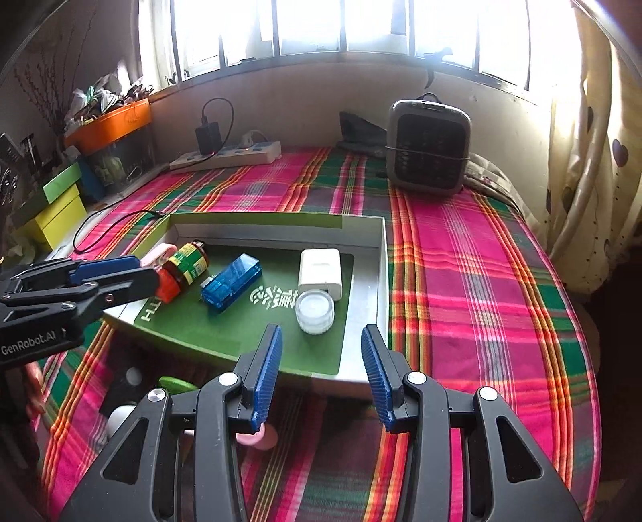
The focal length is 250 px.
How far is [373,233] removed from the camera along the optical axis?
0.22m

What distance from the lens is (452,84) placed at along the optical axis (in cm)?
33.3

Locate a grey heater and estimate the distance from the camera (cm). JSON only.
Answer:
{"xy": [427, 146], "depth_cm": 27.4}

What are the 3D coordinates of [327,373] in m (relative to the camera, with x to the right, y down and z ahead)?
(0.005, 0.067, 0.151)

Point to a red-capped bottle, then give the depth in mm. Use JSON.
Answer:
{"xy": [186, 266], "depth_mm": 194}

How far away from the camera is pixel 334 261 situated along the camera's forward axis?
0.20 m

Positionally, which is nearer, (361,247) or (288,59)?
(361,247)

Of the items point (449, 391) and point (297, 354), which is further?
point (297, 354)

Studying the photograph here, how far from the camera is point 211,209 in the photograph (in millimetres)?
315

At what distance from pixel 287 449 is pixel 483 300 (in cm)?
19.6

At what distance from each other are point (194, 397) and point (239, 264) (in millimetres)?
146

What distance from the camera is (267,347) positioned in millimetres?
98

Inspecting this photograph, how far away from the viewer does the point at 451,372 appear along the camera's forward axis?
0.14 m

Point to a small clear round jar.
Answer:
(315, 311)

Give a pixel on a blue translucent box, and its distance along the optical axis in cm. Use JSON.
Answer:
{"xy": [230, 287], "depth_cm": 19.0}

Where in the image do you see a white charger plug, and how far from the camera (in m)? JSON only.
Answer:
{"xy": [321, 271], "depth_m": 0.187}

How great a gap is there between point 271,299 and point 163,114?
646 millimetres

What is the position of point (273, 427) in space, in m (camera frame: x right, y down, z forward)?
(-0.028, 0.094, 0.124)

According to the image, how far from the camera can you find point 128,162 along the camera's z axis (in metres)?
0.46

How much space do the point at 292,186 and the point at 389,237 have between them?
16.8cm

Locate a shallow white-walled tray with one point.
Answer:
[382, 281]

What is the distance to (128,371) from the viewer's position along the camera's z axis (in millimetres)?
145

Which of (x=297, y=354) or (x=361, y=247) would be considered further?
(x=361, y=247)
